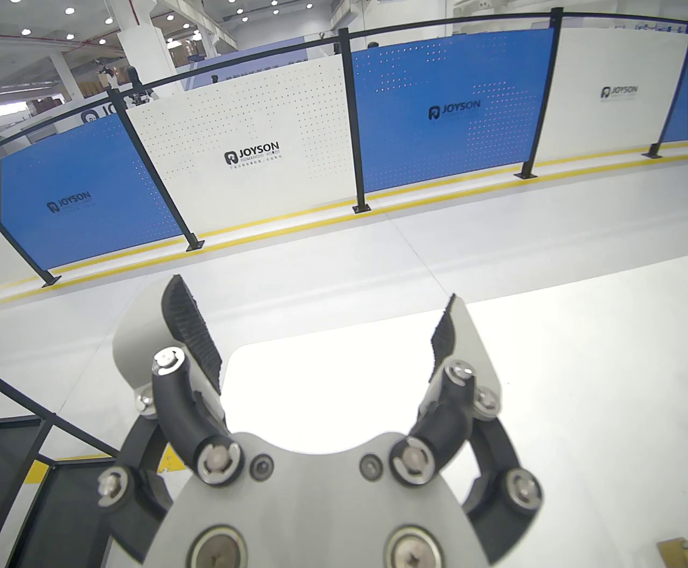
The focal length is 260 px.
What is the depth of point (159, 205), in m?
1.90
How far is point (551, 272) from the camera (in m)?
1.28
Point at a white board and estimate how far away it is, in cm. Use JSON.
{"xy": [292, 111], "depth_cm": 165.3}
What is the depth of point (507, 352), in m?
0.38
